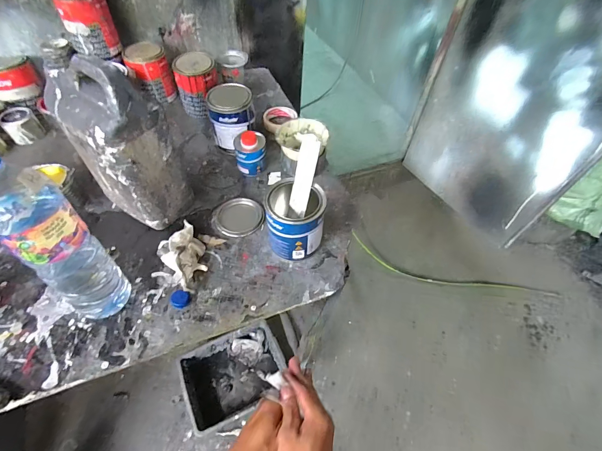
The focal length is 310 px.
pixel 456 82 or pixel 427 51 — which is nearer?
pixel 456 82

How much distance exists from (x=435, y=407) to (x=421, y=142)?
4.084ft

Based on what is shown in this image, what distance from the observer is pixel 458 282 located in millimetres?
1645

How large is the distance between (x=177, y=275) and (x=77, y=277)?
0.15 m

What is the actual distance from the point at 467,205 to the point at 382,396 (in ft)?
3.22

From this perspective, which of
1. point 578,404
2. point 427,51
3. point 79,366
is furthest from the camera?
point 427,51

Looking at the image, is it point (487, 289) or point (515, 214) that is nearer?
point (515, 214)

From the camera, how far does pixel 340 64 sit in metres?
2.33

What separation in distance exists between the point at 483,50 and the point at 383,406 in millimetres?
1476

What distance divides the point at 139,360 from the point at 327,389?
1.05 metres

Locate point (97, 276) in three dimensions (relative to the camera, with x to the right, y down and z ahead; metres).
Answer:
(-0.332, 0.083, 0.510)

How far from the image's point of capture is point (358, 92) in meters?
2.41

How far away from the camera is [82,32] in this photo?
2.496 ft

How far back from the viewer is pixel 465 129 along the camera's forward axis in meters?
1.39

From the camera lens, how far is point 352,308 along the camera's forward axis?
1.58 meters

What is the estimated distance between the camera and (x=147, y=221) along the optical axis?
628 mm

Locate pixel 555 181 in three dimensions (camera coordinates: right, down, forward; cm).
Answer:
(95.4, -16.7, 117.5)

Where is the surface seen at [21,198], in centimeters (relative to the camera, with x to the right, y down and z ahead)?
(-37.1, -3.6, 41.5)

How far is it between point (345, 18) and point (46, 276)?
2.53m

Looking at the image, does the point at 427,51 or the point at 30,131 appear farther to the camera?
the point at 427,51

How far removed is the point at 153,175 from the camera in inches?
21.74

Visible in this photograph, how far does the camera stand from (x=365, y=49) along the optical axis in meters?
2.21

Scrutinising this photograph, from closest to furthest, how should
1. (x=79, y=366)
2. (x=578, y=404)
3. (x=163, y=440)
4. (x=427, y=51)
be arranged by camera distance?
(x=79, y=366) → (x=163, y=440) → (x=578, y=404) → (x=427, y=51)
